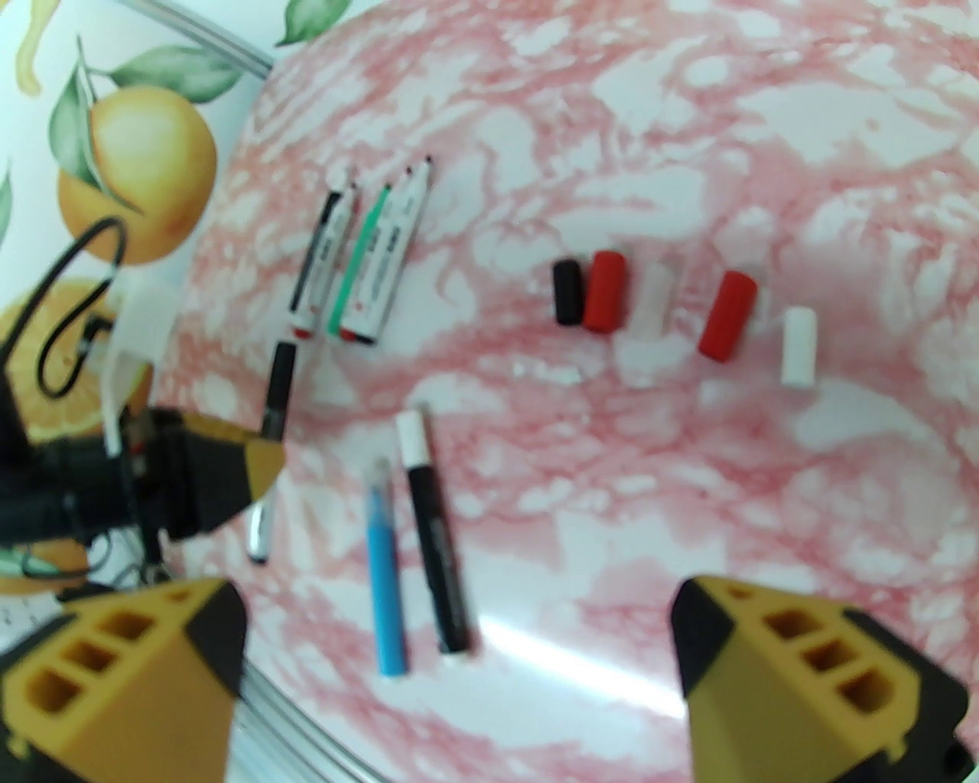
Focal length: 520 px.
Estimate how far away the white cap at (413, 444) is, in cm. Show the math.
Actual span ≈ 3.2 cm
Opposite edges: (407, 410), (418, 466)
Span in the image = √((418 − 407)² + (466 − 410)²) = 57 px
Distance = focal length × actual span / span in the image = 520 × 3.2 / 57 = 29.2 cm
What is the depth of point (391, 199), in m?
0.338
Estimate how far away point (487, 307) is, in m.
0.285
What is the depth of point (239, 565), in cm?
38.4
